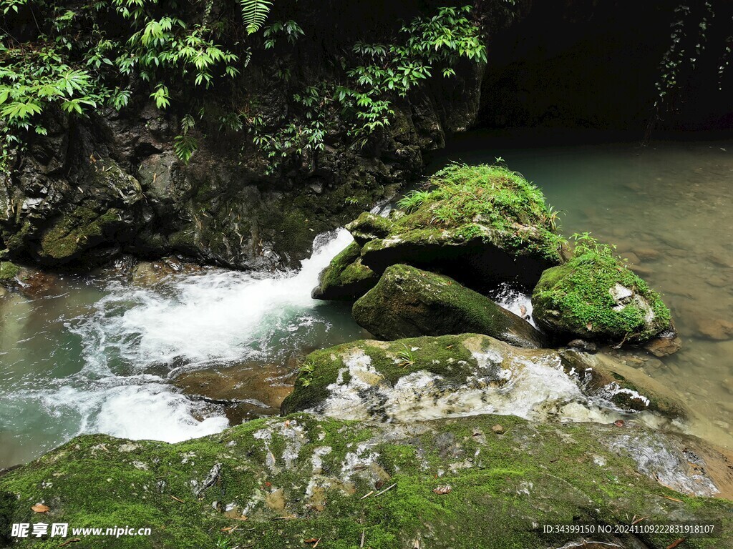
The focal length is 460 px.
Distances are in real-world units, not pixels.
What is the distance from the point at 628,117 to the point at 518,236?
8.94 m

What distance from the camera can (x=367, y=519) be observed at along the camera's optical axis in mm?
2326

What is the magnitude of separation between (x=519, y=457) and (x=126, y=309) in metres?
5.97

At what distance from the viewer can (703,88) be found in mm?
11594

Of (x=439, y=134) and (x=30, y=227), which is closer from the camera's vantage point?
(x=30, y=227)

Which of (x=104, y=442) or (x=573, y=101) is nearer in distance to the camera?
(x=104, y=442)

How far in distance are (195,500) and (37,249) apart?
6719 mm

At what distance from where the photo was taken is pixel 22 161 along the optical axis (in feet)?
23.0

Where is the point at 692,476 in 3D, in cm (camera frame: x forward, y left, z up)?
(308, -216, -134)

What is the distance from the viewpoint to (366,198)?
8.70 meters

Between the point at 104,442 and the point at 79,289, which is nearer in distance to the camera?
the point at 104,442

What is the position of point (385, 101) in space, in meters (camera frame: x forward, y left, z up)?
(8.17, -0.33, 3.05)

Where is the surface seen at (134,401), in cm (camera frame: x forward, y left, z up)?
(504, 252, -138)

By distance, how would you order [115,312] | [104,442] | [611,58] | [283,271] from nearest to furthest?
[104,442], [115,312], [283,271], [611,58]

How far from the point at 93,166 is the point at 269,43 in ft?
11.3

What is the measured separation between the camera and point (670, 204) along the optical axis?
8109 mm

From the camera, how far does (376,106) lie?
808 cm

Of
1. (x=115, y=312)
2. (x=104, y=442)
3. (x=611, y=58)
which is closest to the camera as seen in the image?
(x=104, y=442)

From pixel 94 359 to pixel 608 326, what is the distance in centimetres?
604

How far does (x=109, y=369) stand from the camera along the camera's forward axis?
5.58 meters

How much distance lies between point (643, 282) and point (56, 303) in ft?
26.1

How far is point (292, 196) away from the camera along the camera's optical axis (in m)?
8.38

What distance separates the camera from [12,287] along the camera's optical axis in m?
7.11
